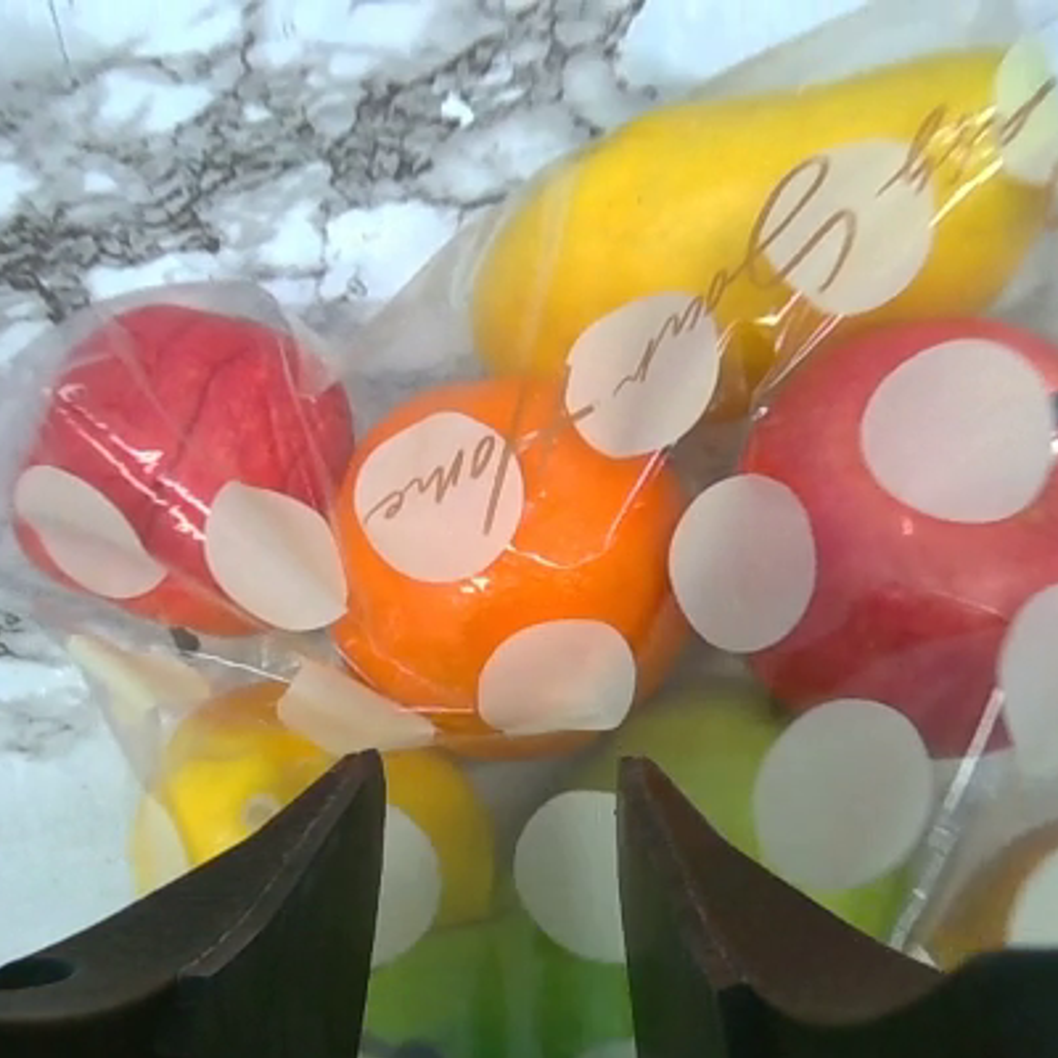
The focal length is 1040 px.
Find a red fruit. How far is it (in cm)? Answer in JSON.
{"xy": [903, 437], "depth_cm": 15.7}
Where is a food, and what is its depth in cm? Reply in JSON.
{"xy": [186, 456], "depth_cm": 18.3}
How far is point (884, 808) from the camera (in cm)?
16.0
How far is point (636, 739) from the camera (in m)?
0.176
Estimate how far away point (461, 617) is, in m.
0.169
